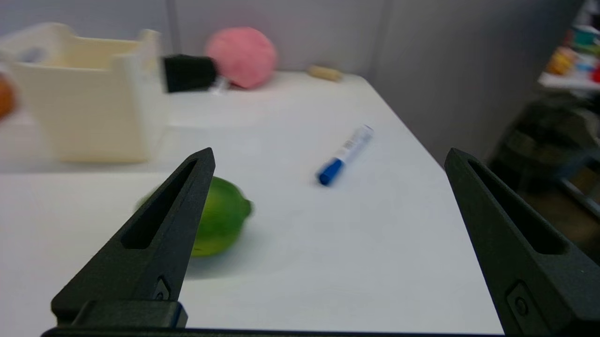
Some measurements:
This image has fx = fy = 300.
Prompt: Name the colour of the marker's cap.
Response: Blue

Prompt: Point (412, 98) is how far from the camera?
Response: approx. 0.686 metres

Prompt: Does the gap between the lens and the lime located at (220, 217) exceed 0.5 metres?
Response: nope

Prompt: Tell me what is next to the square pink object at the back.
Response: The pink object at the back is round rather than square, and a black object is next to it.

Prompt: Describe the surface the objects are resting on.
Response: A white tabletop

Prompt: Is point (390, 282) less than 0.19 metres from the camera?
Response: nope

